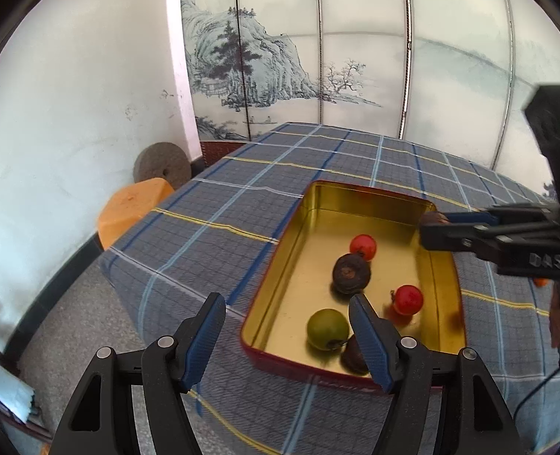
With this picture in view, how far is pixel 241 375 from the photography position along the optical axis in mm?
164

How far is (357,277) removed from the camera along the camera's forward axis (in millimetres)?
207

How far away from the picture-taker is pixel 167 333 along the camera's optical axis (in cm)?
19.4

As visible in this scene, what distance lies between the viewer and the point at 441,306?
17.6 centimetres

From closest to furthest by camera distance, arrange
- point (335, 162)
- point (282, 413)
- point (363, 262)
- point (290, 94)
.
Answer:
point (282, 413)
point (363, 262)
point (335, 162)
point (290, 94)

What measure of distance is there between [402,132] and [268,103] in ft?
2.63

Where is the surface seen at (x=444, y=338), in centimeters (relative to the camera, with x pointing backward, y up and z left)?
(-14.8, -9.9, -15.0)

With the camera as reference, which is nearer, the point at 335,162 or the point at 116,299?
the point at 335,162

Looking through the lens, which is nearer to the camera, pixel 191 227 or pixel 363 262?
pixel 363 262

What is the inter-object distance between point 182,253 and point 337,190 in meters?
0.22

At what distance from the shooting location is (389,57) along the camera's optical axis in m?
0.69

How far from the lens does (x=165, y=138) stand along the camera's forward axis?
57.51 inches

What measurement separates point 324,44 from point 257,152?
89.8 centimetres

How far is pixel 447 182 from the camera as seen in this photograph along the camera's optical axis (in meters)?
0.40

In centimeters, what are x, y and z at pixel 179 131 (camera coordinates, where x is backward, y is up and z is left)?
(-154.5, 75.3, 79.0)

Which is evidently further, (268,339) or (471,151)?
(471,151)

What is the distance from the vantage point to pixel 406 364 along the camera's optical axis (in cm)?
5.8

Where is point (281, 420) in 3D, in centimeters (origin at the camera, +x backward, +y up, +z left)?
(-13.5, -15.5, 0.0)

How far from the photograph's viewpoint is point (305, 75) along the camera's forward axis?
41.22 inches

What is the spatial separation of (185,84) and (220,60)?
375 mm

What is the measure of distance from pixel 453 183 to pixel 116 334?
135.2 cm

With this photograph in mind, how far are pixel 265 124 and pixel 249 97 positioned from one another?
20.7cm

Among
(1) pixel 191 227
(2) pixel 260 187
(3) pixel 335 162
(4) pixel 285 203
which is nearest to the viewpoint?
(1) pixel 191 227
